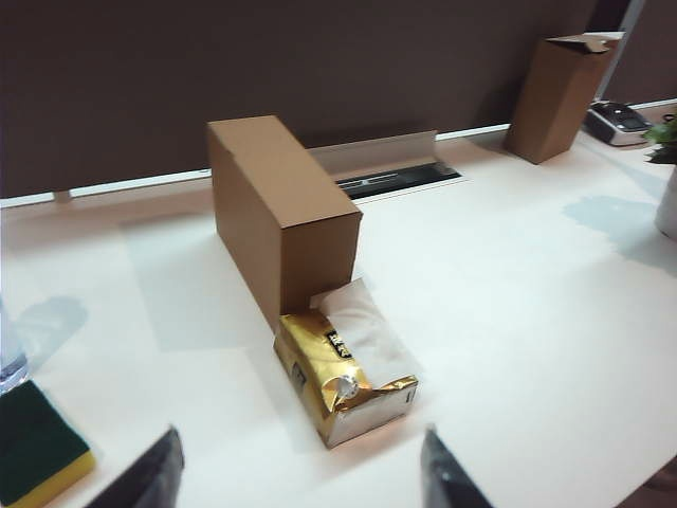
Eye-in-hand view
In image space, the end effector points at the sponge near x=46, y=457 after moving down.
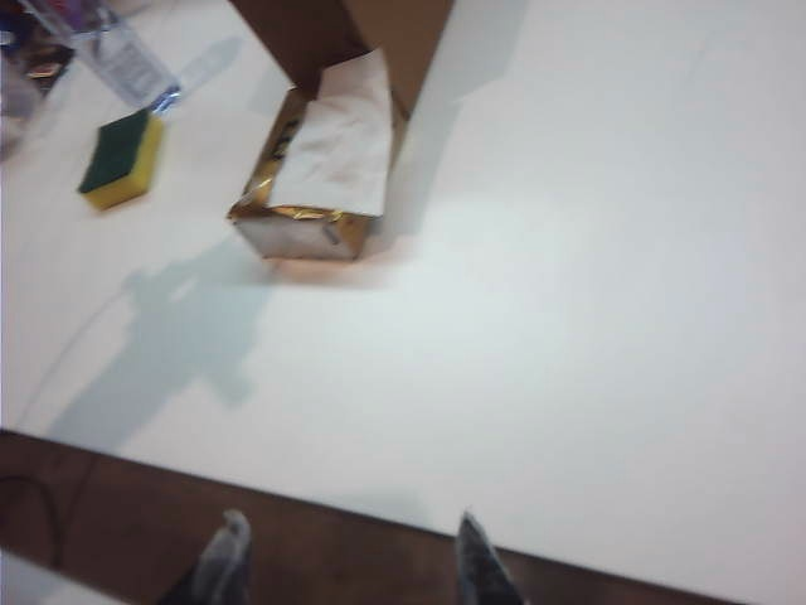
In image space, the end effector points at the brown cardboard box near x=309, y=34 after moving up.
